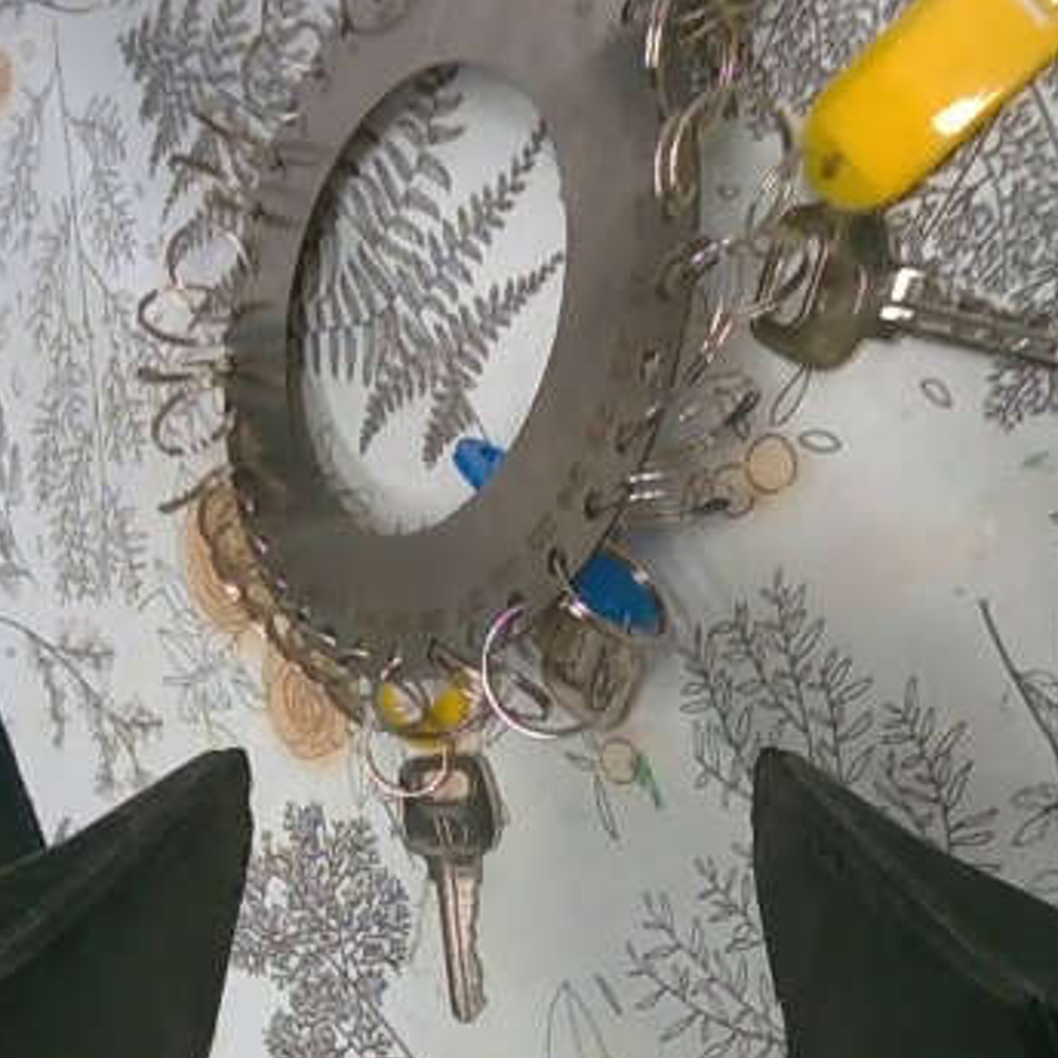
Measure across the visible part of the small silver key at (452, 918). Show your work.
Physical size ≈ 5.1 cm
Endpoints: (452, 755), (452, 1013)
Apparent size = 1013 - 755 = 258 px
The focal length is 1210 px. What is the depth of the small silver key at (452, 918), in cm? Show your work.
Distance = focal length * physical size / apparent size = 1210 * 5.1 / 258 = 23.9 cm
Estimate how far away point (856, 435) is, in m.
0.188
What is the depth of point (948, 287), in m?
0.178
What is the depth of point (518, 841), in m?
0.231
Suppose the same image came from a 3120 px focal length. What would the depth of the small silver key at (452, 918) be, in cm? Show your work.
Distance = focal length * physical size / apparent size = 3120 * 5.1 / 258 = 61.7 cm
